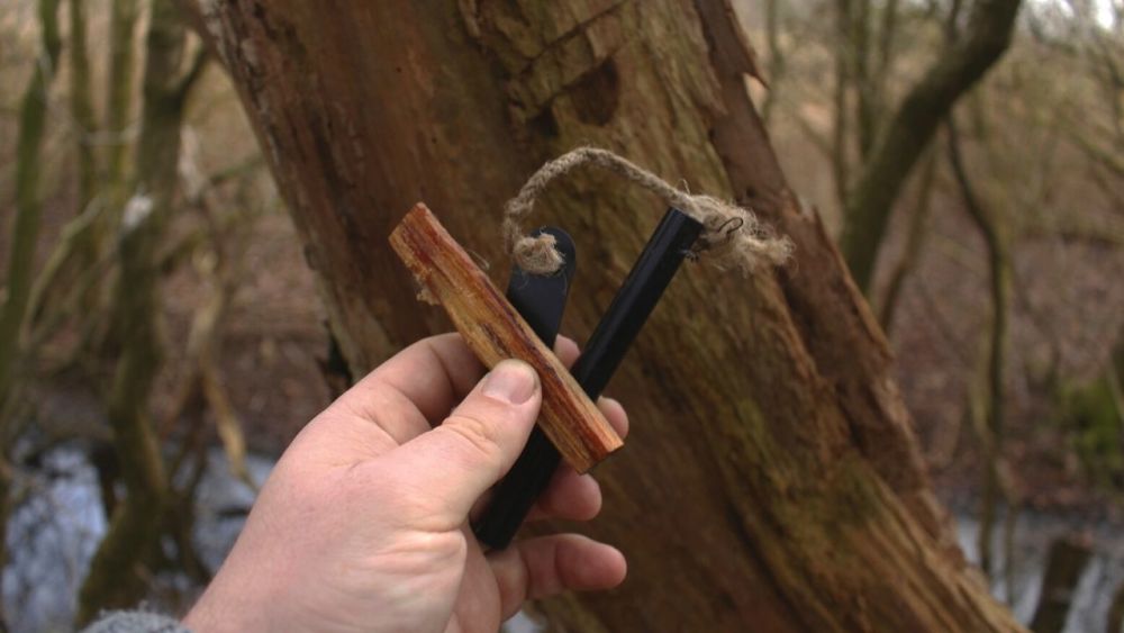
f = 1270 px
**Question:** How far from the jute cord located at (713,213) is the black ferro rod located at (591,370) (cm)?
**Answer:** 6.2 centimeters

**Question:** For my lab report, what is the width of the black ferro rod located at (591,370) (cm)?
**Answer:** 1.1 centimeters

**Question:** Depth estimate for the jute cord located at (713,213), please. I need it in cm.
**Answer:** 38.2 centimeters

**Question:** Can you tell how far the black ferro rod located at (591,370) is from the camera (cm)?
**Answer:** 39.7 centimeters

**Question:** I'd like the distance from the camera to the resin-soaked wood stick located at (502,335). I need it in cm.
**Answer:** 38.5 centimeters

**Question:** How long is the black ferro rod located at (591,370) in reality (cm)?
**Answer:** 12.0 centimeters

